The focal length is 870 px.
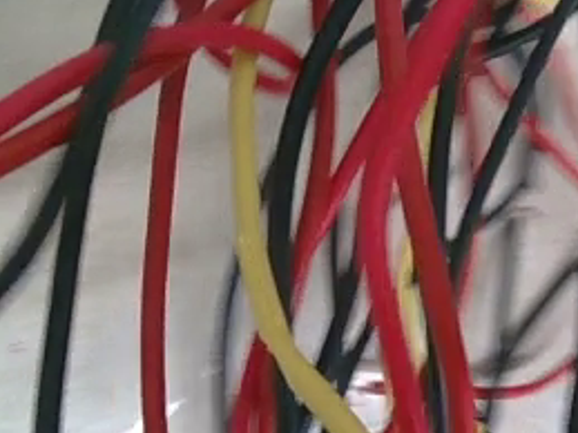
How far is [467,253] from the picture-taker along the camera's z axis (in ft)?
0.708

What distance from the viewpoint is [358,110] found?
0.203 metres

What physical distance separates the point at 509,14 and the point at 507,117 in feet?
0.083

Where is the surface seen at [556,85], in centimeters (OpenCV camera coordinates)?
(7.1, -3.5, 22.7)

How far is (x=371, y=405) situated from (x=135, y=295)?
65 mm

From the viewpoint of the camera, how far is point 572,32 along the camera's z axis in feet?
0.746

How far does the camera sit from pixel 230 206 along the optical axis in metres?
0.193

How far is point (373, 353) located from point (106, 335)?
0.064 m

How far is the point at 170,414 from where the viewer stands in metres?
0.192

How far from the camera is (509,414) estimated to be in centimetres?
23.3

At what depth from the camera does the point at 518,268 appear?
0.750 ft

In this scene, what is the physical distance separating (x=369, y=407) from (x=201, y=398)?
0.042 metres

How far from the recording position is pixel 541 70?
0.709 ft

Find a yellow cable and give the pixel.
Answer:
(259, 297)

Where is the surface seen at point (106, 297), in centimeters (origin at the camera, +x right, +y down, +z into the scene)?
(-3.7, 1.7, 18.4)
